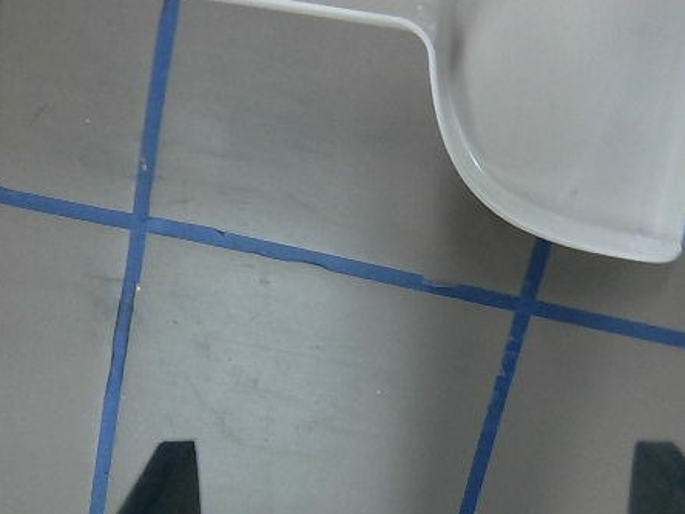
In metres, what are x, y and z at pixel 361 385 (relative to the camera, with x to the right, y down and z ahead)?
(0.012, 0.078, 0.432)

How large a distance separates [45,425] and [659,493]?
40.2 centimetres

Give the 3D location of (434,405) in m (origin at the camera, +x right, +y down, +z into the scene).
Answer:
(0.056, 0.091, 0.432)

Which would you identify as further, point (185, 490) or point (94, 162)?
point (94, 162)

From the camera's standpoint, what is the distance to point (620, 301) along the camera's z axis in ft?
1.383

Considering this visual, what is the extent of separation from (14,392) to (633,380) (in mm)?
379

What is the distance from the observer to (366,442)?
435 mm

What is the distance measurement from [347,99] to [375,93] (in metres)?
0.016

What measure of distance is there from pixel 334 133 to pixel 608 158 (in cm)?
15.9

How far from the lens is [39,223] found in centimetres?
43.1

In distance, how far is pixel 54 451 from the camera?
443mm

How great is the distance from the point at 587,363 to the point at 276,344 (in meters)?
0.188

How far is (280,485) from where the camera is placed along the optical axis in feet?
1.441

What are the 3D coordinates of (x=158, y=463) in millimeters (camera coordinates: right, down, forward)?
(-34, 38, 130)

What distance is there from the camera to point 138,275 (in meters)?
0.431

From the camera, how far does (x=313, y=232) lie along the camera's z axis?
0.426 metres

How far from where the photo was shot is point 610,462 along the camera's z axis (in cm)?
43.0

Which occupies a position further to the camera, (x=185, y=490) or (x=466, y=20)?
(x=466, y=20)

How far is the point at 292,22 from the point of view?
416mm

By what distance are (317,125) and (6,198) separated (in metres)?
0.190

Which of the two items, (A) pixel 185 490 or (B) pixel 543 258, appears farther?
(B) pixel 543 258
